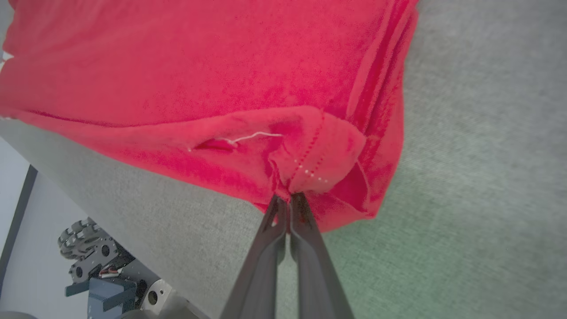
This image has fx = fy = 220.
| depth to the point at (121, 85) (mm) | 183 |
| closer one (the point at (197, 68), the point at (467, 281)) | point at (467, 281) |
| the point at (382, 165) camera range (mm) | 120 |
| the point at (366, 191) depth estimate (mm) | 119 |
